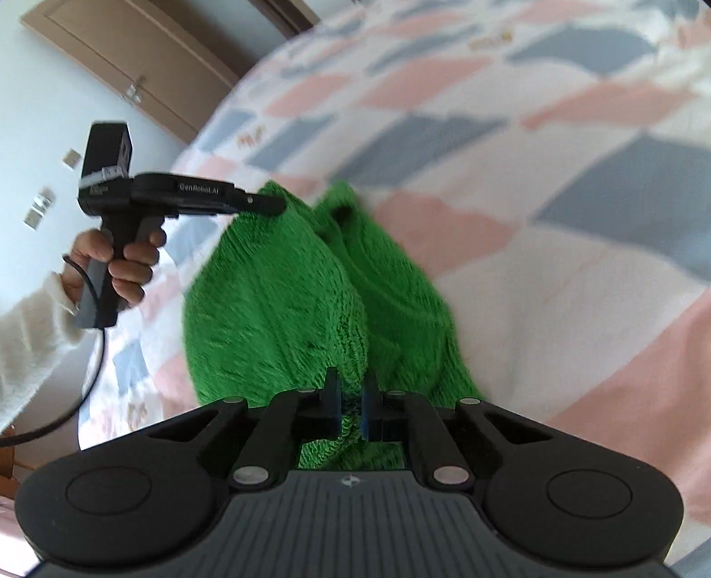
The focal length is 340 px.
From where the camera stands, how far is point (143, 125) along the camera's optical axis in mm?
1492

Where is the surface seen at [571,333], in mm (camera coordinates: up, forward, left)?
(-24, 162, -123)

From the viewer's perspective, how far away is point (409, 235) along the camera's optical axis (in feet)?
0.897

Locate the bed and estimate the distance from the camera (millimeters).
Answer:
[558, 288], 178 millimeters

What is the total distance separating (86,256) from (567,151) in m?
0.414

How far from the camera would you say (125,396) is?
0.444 meters

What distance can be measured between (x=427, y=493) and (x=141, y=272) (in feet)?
0.940

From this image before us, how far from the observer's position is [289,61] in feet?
2.670

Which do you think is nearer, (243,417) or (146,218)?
(243,417)

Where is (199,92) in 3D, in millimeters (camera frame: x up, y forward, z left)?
(1258, 1712, 982)

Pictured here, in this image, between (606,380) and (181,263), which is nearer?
(606,380)

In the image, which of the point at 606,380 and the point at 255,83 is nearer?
the point at 606,380

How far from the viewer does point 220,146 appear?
65.6 cm

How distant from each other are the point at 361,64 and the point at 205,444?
0.633 metres

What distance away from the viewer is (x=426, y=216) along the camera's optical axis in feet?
0.897

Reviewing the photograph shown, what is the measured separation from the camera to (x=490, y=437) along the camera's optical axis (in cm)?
6.8

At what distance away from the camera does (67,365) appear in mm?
1151

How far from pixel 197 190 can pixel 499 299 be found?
0.773 ft
